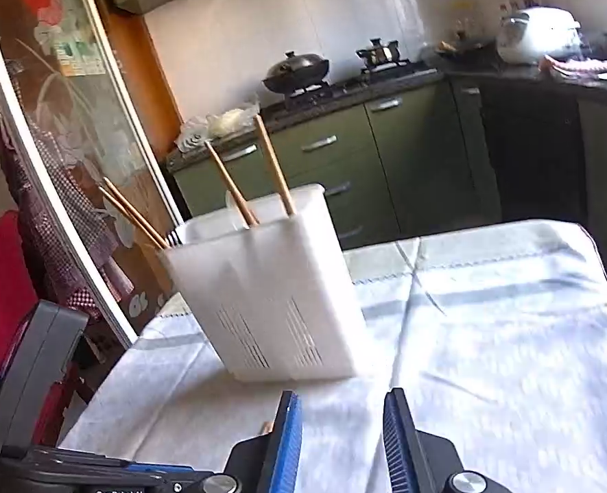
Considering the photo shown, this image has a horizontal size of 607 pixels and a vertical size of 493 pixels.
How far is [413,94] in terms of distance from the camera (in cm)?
169.3

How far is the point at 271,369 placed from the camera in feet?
1.24

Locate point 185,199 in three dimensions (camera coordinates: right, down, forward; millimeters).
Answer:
(-522, -217, 1822)

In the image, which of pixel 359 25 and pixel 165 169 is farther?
pixel 359 25

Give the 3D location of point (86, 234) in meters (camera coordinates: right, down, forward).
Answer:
(-0.642, -0.054, 1.134)

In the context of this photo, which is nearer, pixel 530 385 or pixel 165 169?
pixel 530 385

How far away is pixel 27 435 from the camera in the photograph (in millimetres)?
151

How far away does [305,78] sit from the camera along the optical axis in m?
1.84

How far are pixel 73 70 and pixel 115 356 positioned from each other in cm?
147.8

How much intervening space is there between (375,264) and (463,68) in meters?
1.42

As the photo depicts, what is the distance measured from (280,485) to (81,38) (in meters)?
1.71

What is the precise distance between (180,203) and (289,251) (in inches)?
65.17

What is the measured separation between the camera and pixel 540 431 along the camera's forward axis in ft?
0.76

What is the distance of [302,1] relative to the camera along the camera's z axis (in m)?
2.00

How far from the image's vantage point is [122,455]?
36.1 centimetres

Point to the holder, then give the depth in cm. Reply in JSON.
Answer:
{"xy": [273, 291], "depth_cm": 32.5}

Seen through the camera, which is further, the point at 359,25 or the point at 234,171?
the point at 359,25

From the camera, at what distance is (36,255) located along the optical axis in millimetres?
1208

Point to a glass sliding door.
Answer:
[67,126]
